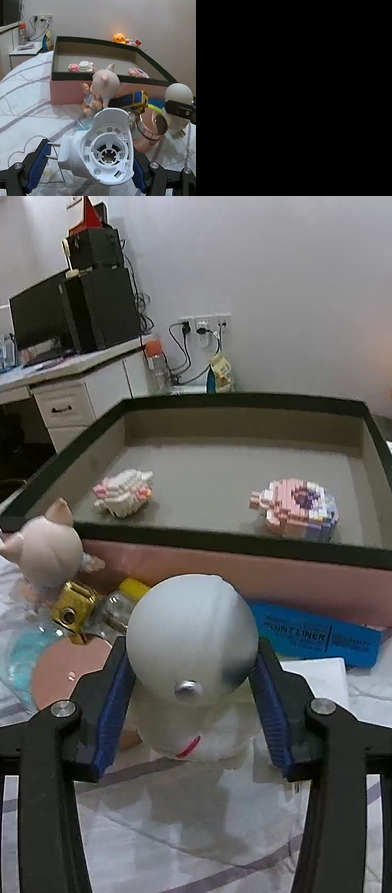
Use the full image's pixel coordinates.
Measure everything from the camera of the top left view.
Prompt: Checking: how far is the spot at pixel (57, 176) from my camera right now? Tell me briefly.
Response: The spot at pixel (57, 176) is at a depth of 10.8 centimetres.

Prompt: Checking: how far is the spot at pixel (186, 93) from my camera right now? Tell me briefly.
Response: The spot at pixel (186, 93) is at a depth of 13.7 centimetres.

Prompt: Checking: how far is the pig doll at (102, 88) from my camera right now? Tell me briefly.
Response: The pig doll at (102, 88) is at a depth of 15.2 centimetres.

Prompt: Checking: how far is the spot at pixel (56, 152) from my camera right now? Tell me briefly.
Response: The spot at pixel (56, 152) is at a depth of 12.8 centimetres.

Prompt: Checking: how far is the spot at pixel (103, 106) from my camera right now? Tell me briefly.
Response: The spot at pixel (103, 106) is at a depth of 16.2 centimetres.

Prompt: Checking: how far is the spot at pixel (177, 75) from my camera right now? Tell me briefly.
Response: The spot at pixel (177, 75) is at a depth of 172.7 centimetres.

